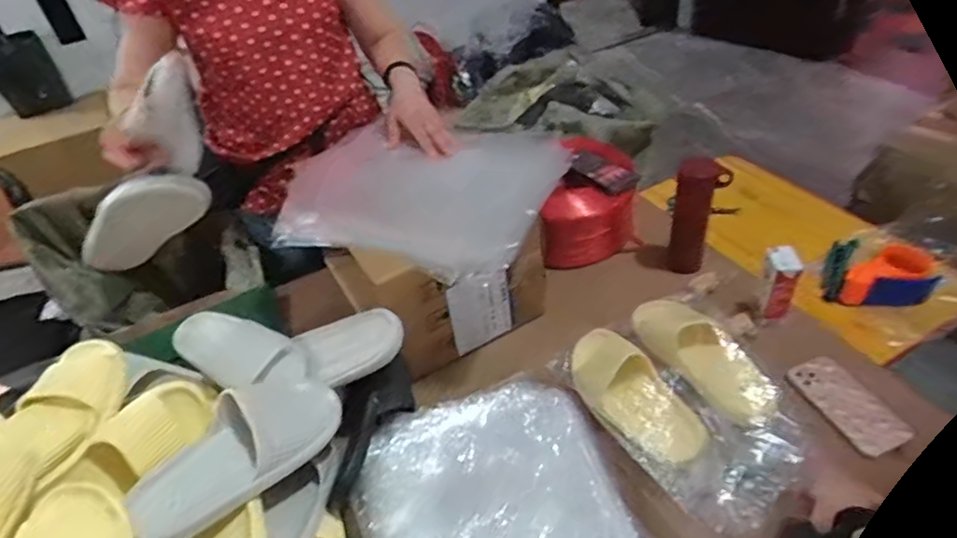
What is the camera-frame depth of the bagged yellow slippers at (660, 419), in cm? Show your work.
Opposite edges: (587, 332), (776, 531)
Actual span parallel to the image plane ≈ 38.4 cm
Span in pixels = sqrt((776 - 587)^2 + (531 - 332)^2) = 274 px
Focal length ≈ 610 px
Depth = focal length * actual span / span in pixels = 610 * 38.4 / 274 = 85.5 cm
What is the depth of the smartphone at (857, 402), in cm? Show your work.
Opposite edges: (799, 364), (895, 449)
Actual span parallel to the image plane ≈ 18.7 cm
Span in pixels = sqrt((895 - 799)^2 + (449 - 364)^2) = 128 px
Depth = focal length * actual span / span in pixels = 610 * 18.7 / 128 = 89.1 cm
